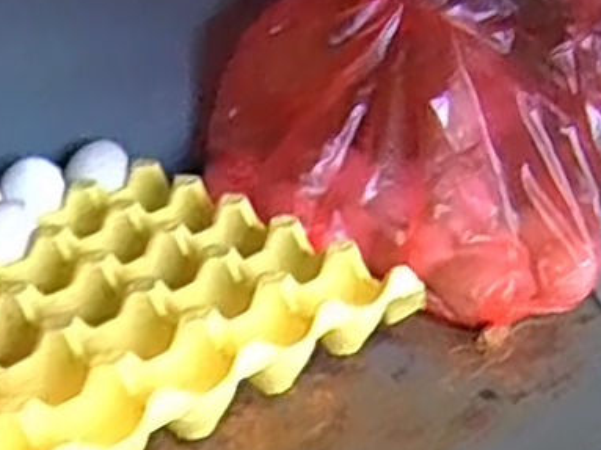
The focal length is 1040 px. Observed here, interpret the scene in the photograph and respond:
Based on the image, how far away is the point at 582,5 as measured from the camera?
0.689m

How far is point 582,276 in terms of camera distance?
665 millimetres

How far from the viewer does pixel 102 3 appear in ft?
2.487

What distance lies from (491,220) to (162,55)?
283 millimetres

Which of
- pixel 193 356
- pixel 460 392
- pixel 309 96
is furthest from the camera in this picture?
pixel 309 96

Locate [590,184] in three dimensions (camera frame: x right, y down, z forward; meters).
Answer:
(0.188, -0.027, 0.666)

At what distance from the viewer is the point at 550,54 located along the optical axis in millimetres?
670

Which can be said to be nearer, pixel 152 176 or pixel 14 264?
pixel 14 264

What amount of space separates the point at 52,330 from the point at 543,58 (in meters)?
0.351

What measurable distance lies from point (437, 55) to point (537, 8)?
82 mm

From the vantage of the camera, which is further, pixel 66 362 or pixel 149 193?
pixel 149 193

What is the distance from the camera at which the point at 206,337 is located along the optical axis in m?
0.524

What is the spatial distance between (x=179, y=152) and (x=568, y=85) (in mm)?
301

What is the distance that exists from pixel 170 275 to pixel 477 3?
276mm

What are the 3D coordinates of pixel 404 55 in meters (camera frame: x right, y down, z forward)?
(0.067, -0.110, 0.676)

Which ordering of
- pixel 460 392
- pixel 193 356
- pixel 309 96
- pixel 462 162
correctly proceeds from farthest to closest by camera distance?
1. pixel 309 96
2. pixel 462 162
3. pixel 460 392
4. pixel 193 356

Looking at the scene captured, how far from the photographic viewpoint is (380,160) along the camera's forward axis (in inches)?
26.25

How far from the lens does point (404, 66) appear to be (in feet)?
2.207

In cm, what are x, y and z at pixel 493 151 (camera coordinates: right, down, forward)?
(12.3, -4.7, 66.0)

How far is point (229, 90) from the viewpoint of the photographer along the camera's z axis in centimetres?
75.8

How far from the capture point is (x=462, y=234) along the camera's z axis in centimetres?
63.3

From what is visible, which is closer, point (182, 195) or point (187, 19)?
point (182, 195)

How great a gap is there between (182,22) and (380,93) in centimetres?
17.9
